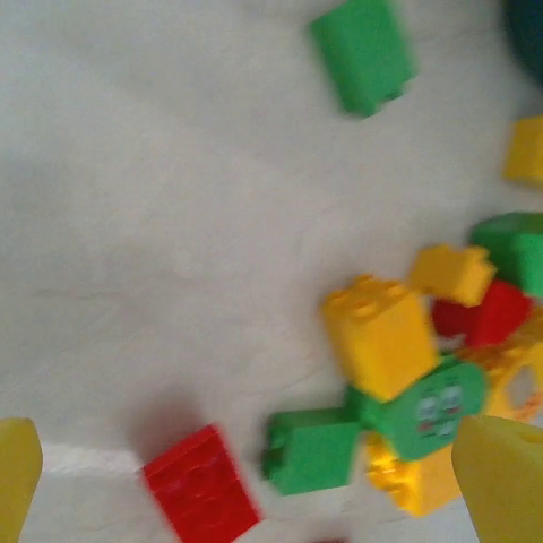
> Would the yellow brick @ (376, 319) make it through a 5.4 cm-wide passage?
yes
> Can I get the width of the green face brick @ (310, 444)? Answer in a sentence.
Edge to edge, the green face brick @ (310, 444) spans 4.1 cm.
